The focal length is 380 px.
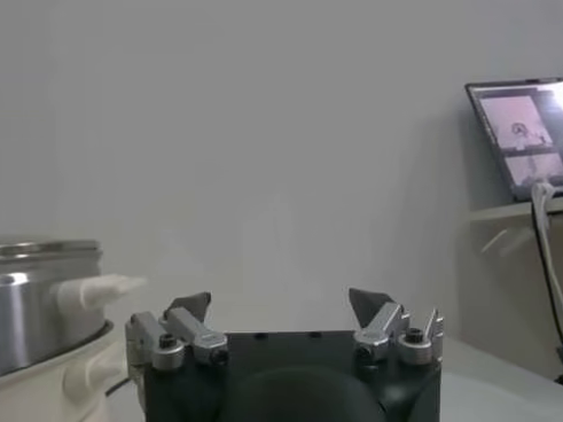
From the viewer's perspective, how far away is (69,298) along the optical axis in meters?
0.267

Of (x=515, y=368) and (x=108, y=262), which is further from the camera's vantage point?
(x=108, y=262)

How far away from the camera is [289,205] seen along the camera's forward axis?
2.177 feet

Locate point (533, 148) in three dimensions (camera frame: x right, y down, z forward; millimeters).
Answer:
(440, -109, 669)

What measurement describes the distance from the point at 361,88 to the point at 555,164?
358mm

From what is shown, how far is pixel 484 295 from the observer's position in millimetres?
687

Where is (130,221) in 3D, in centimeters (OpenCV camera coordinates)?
(-25.6, 1.8, 63.1)

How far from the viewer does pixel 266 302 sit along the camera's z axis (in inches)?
25.29

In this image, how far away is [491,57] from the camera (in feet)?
2.496

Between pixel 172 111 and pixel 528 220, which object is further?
pixel 172 111

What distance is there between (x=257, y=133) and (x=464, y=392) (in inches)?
19.15

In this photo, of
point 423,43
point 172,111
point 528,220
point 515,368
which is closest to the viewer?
point 515,368

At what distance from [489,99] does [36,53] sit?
0.804 m

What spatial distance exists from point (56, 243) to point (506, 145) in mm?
696

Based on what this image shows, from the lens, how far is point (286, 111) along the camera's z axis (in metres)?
0.679

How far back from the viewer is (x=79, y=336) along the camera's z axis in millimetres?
282

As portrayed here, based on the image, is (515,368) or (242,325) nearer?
(515,368)

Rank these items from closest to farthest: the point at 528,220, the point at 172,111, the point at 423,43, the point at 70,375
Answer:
the point at 70,375, the point at 528,220, the point at 172,111, the point at 423,43

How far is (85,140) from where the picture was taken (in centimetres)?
63.1

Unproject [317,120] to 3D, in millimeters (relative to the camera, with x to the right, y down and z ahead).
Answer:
(64, -162, 686)

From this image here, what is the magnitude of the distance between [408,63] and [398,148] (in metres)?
0.169

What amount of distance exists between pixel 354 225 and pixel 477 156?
279mm

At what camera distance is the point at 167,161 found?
2.114 ft
